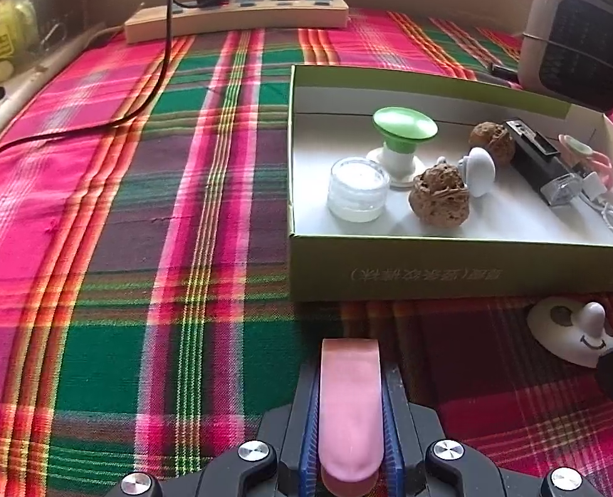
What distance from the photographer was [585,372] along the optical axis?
0.413 feet

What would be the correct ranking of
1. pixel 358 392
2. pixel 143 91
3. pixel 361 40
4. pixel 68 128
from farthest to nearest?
pixel 361 40 → pixel 143 91 → pixel 68 128 → pixel 358 392

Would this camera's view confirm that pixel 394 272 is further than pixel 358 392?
Yes

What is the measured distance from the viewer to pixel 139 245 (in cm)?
16.5

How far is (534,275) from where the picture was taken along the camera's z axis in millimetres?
135

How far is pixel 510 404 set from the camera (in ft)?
0.392

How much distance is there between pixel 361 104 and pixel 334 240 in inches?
5.81

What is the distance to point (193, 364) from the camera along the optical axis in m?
0.130

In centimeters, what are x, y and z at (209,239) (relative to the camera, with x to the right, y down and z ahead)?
(-4.3, -0.4, 16.8)

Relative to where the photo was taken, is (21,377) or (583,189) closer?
(21,377)

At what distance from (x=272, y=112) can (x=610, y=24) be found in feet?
1.015

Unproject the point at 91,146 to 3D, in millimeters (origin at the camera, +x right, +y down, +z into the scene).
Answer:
(-141, -68, 220)

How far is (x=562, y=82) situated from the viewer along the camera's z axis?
0.899 ft

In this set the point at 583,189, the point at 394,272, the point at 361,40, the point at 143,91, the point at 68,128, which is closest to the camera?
the point at 394,272

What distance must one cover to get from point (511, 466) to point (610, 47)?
0.358 m

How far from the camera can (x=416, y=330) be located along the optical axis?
140 mm

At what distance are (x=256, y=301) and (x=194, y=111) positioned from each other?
16.0cm

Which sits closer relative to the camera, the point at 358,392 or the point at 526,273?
the point at 358,392

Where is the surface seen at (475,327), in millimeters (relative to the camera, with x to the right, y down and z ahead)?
(67, 31, 142)

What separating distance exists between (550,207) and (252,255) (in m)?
0.168

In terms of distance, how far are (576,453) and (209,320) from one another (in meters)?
0.151

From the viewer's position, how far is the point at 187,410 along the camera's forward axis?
11.8cm

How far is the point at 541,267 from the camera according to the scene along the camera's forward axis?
132 millimetres
